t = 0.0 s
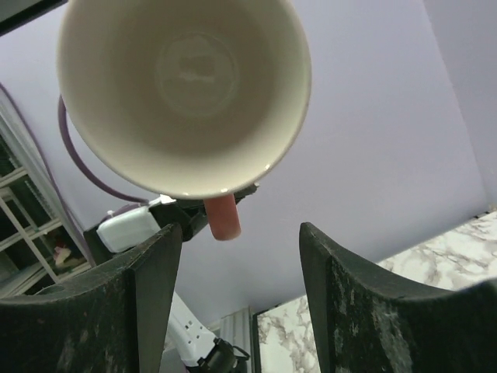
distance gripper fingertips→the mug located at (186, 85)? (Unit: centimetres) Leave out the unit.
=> 7.3
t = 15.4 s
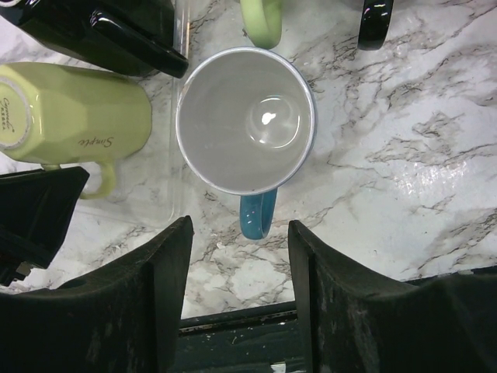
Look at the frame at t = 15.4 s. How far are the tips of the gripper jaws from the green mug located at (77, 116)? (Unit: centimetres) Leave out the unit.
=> 15.8
